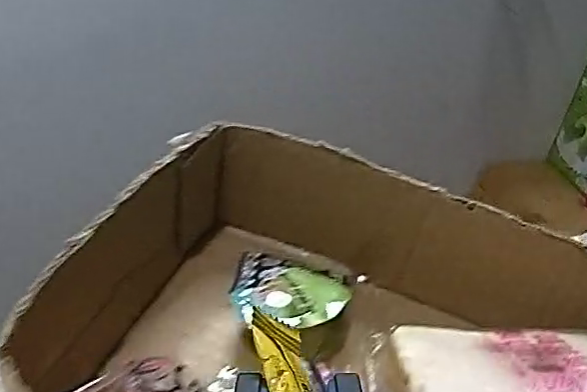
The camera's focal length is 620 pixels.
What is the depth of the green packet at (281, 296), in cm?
27.1
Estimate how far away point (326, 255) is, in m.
0.30
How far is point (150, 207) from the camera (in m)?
0.24
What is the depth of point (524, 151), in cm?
89.4
